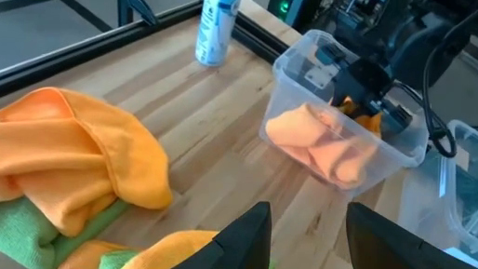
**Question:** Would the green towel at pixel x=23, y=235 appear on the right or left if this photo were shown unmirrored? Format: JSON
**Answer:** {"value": "left"}

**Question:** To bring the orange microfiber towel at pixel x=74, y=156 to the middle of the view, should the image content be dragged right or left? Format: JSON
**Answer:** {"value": "right"}

